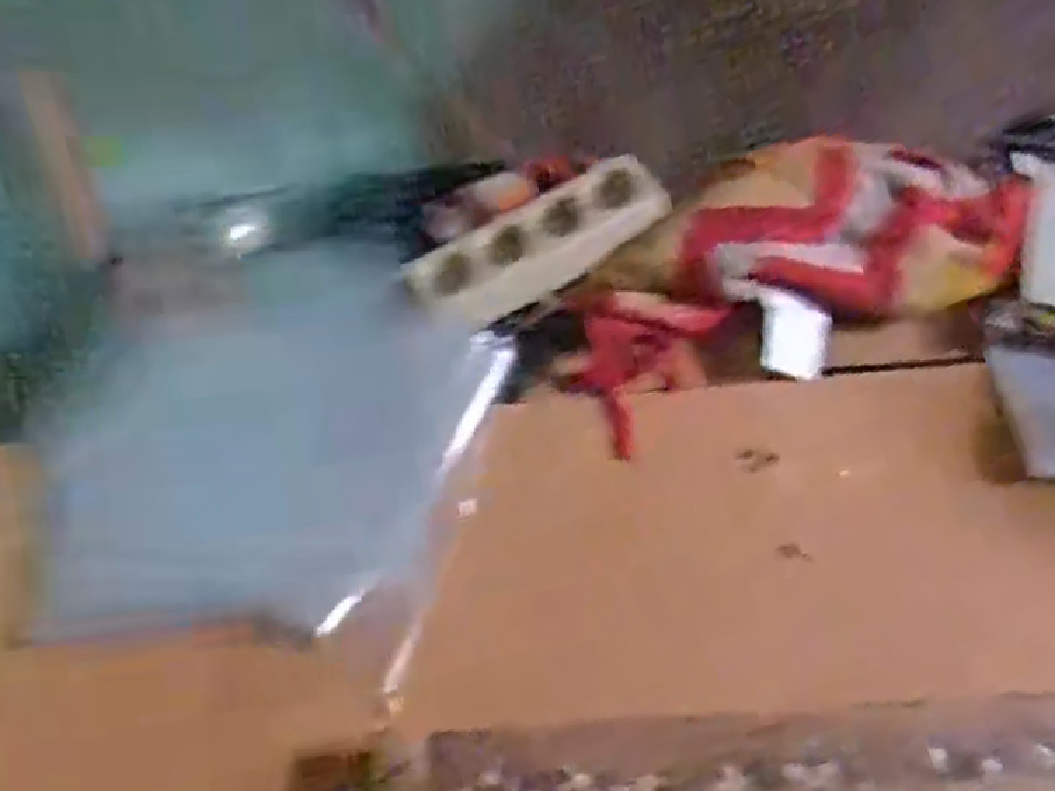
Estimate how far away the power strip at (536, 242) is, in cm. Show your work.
Opposite edges: (422, 308), (660, 182)
Real size ≈ 19.0 cm
Apparent size = √((660 − 422)² + (308 − 182)²) = 269 px
Focal length ≈ 1040 px
Distance = focal length × real size / apparent size = 1040 × 19.0 / 269 = 73.5 cm
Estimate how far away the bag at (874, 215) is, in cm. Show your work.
Opposite edges: (690, 217), (1021, 251)
Real size ≈ 23.3 cm
Apparent size = √((1021 − 690)² + (251 − 217)²) = 333 px
Distance = focal length × real size / apparent size = 1040 × 23.3 / 333 = 72.8 cm
